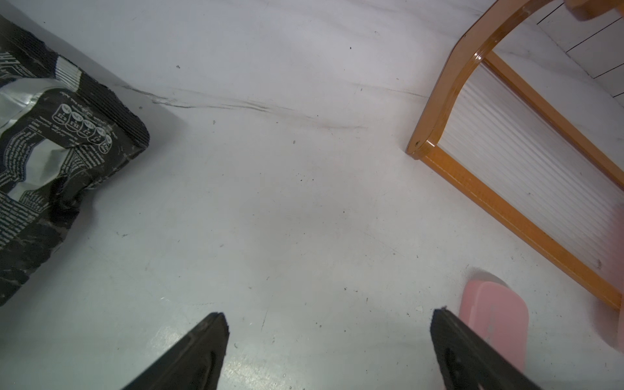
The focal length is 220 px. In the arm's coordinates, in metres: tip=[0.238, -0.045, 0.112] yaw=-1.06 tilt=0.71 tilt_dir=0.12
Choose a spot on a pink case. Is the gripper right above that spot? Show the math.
Pink case: at (492, 309)
Where the gripper would land: (286, 278)
Error right in the picture ≈ 0.232 m
Error up in the picture ≈ -0.043 m
Picture right, in the arm's axes = (cos(yaw), sin(yaw)) = (cos(-1.06), sin(-1.06)) = (0.489, -0.872)
Picture up, in the arm's axes = (-sin(yaw), cos(yaw)) = (0.872, 0.489)
Move = error right × picture right + error up × picture up = 0.232 × (0.489, -0.872) + (-0.043) × (0.872, 0.489) = (0.076, -0.223) m
Target = tip + move = (0.238, -0.045) + (0.076, -0.223) = (0.314, -0.268) m
Length of the move = √(0.076² + (-0.223)²) = 0.236 m
Lined up (within 0.02 m)? 0.236 ≥ 0.02, so no
